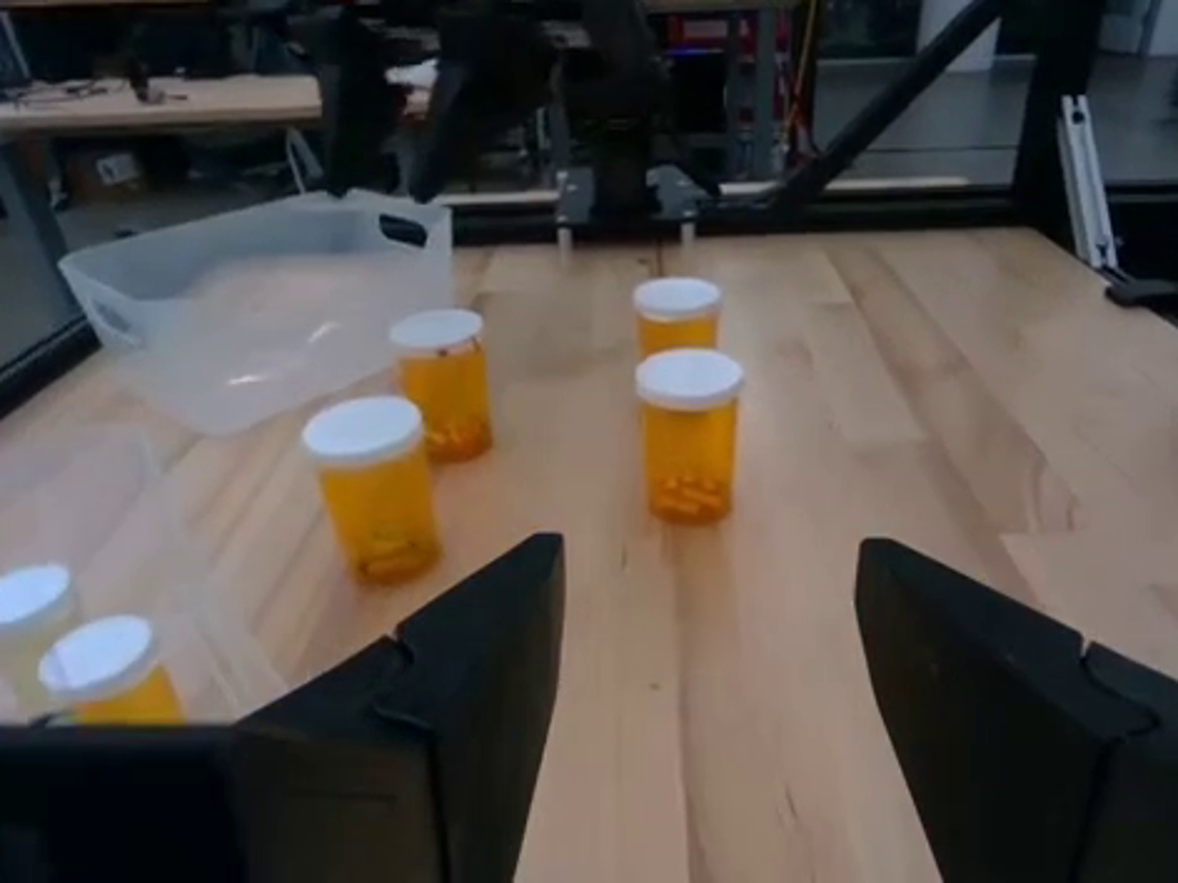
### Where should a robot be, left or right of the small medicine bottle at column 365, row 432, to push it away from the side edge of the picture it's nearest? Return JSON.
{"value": "left"}

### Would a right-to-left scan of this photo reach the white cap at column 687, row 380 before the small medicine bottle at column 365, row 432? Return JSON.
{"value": "yes"}

